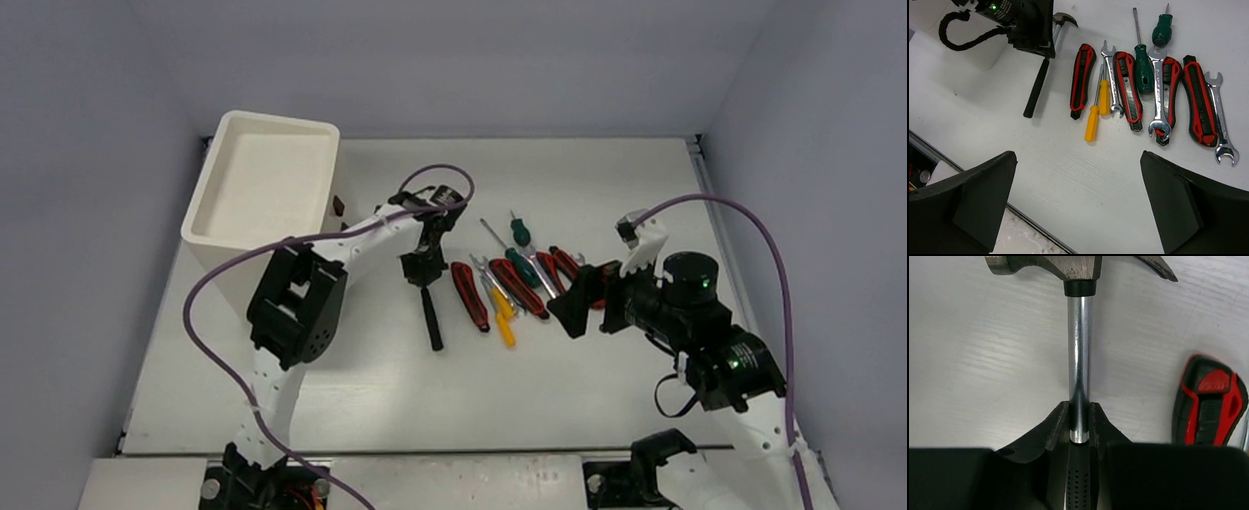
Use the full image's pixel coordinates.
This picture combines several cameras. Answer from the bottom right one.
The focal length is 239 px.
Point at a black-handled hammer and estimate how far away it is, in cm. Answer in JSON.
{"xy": [1079, 351], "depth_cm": 12.2}
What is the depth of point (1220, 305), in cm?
12.5
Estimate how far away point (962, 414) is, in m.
0.170
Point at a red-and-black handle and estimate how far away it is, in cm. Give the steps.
Position in the image: (1208, 400)
Edge pixels: (1176, 395), (1243, 414)
Size in the image = sqrt((1243 - 1176)^2 + (414 - 395)^2) = 70 px
Actual size ≈ 4.0 cm
Distance from the camera = focal length * actual size / size in the image = 239 * 4.0 / 70 = 13.7 cm
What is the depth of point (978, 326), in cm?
13.7
